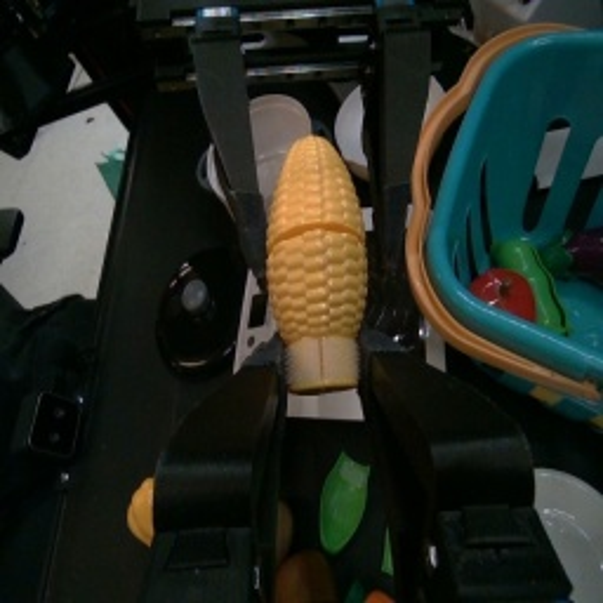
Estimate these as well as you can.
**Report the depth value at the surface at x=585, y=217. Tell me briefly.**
28.9 cm.

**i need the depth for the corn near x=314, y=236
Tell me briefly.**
Looks like 11.8 cm.

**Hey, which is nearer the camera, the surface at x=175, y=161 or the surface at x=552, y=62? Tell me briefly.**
The surface at x=552, y=62.

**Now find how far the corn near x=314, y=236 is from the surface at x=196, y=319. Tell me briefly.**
Straight line: 27.4 cm.

